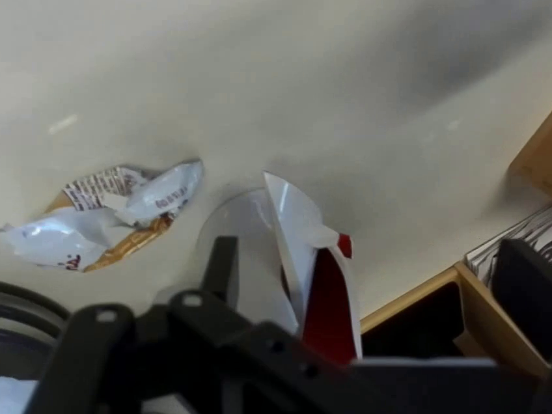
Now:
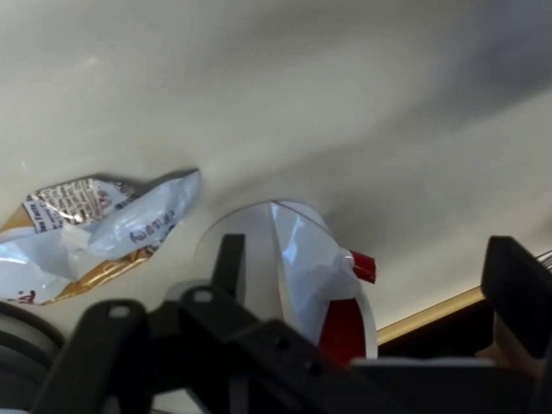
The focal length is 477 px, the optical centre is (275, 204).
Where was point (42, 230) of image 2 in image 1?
[80, 209]
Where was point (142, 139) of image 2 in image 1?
[156, 135]
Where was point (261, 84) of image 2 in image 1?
[247, 86]
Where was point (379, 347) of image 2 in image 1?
[362, 335]
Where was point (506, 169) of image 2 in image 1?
[448, 156]
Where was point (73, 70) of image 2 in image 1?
[106, 78]
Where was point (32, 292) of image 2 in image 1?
[77, 256]
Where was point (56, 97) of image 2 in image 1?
[92, 100]
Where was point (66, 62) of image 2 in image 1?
[102, 71]
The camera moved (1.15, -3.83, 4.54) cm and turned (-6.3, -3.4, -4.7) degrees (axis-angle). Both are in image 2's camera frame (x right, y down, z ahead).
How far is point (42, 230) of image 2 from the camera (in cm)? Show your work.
Same point in image 1: (80, 209)
Lens distortion: small
Without the rotation = (80, 209) rotated by (6.3, 3.4, 4.7) degrees = (113, 142)
Shift in y = 142 - 230 = -88 px
Pixels from centre = 142 - 204 = -62 px
Depth = (focal length * move down - pixels from centre * move ahead) / shift = (477 * (-3.83) - (-62) * 4.54) / (-88) = (-1826.91 - (-281.48)) / (-88) = -1545.43 / (-88) = 17.6 cm
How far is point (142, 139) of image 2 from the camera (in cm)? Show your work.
Same point in image 1: (156, 135)
Lens distortion: small
Without the rotation = (156, 135) rotated by (6.3, 3.4, 4.7) degrees = (192, 73)
Shift in y = 73 - 139 = -66 px
Pixels from centre = 73 - 204 = -131 px
Depth = (focal length * move down - pixels from centre * move ahead) / shift = (477 * (-3.83) - (-131) * 4.54) / (-66) = (-1826.91 - (-594.74)) / (-66) = -1232.17 / (-66) = 18.7 cm
